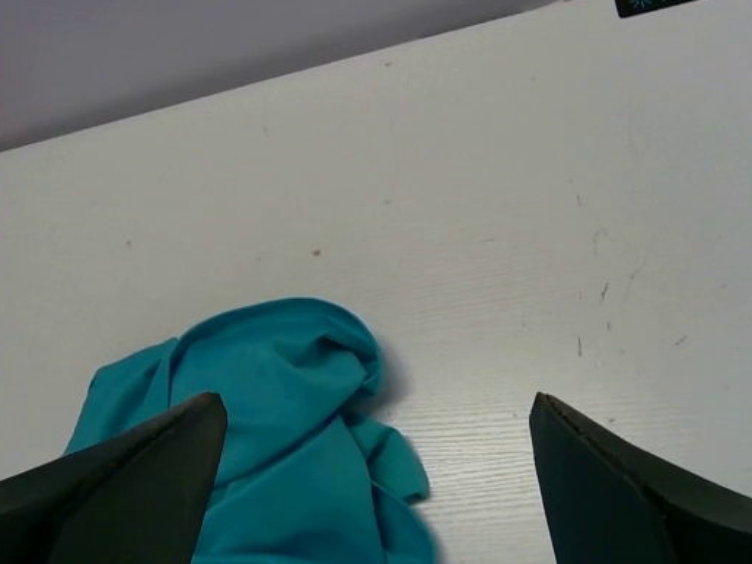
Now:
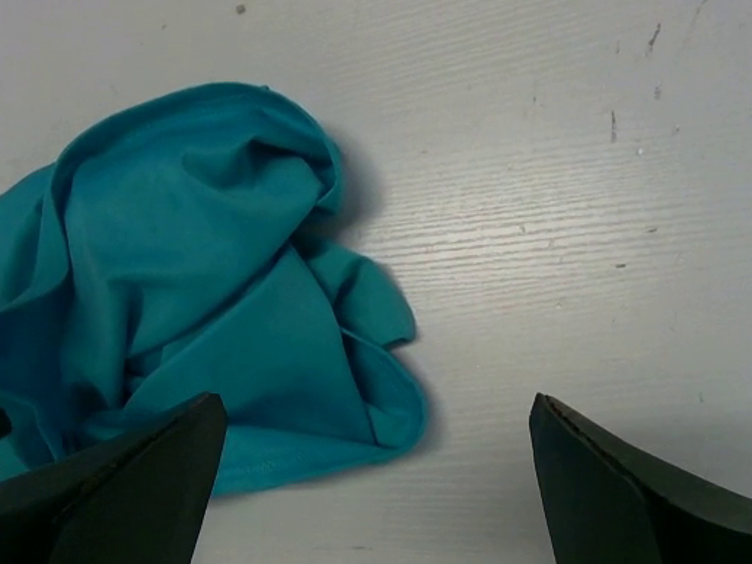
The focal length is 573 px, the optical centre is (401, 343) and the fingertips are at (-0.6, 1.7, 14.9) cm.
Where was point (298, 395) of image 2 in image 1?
[331, 534]
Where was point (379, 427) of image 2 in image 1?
out of view
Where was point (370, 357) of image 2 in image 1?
[392, 508]
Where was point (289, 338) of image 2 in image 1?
[330, 484]
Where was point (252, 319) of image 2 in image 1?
[304, 465]
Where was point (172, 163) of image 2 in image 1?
[265, 345]
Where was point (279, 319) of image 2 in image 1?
[324, 468]
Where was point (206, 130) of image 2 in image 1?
[288, 327]
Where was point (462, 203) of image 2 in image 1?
[469, 394]
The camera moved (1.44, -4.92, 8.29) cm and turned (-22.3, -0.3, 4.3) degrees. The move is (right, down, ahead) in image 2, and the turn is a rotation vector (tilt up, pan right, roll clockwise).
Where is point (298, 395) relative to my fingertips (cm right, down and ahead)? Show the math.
Match in image 1: (331, 534)
Lens distortion: small
Without the rotation = (331, 534) rotated by (22.3, 0.3, -4.3) degrees = (343, 309)
Parallax in y = 309 - 395 = -86 px
Pixels from centre = 309 - 343 = -34 px
Depth = (focal length × move down - pixels from centre × move ahead) / parallax = (573 × (-4.92) - (-34) × 8.29) / (-86) = (-2819.16 - (-281.86)) / (-86) = -2537.3 / (-86) = 29.5 cm
Right of the camera = (x - centre x) × depth / focal length = (298 - 401) × 29.5 / 573 = -5.3 cm
Down from the camera = (y - centre y) × depth / focal length = (395 - 343) × 29.5 / 573 = 2.7 cm
From the fingertips = (right, down, depth) - fingertips = (-5.3, 2.7, 29.5) - (-0.6, 1.7, 14.9) = (-4.7, 1.0, 14.6) cm
Between the fingers? no
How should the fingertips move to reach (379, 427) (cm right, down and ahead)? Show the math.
Match in image 1: out of view, so can't triangulate
Depth ≈ 31.0 cm
Right of the camera = (x - centre x) × depth / focal length = (379 - 401) × 31.0 / 573 = -1.2 cm
Down from the camera = (y - centre y) × depth / focal length = (427 - 343) × 31.0 / 573 = 4.5 cm
From the fingertips = (right, down, depth) - fingertips = (-1.2, 4.5, 31.0) - (-0.6, 1.7, 14.9) = (-0.6, 2.8, 16.1) cm
Between the fingers? no
